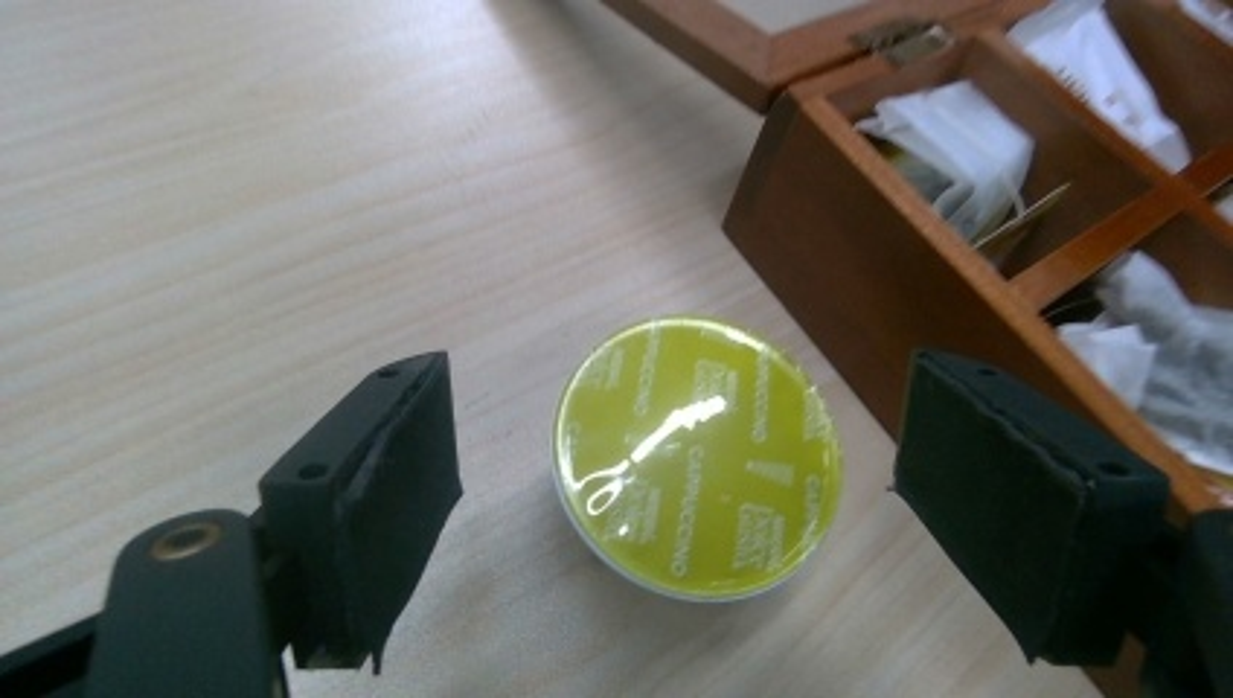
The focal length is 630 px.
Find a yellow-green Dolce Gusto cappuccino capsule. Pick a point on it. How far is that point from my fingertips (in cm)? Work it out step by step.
Where the fingertips would meet: at (670, 391), depth ≈ 11.4 cm
Yellow-green Dolce Gusto cappuccino capsule: at (699, 469), depth ≈ 10.9 cm
Ahead = object depth - fingertip depth = 10.9 - 11.4 = -0.5 cm
Right of the fingertips ≈ 0.5 cm
Down from the fingertips ≈ 1.3 cm
Total distance = √(ahead² + right² + down²) = √((-0.5)² + 0.5² + 1.3²) = 1.5 cm
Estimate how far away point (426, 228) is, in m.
0.17
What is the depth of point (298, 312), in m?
0.15
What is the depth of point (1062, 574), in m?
0.07
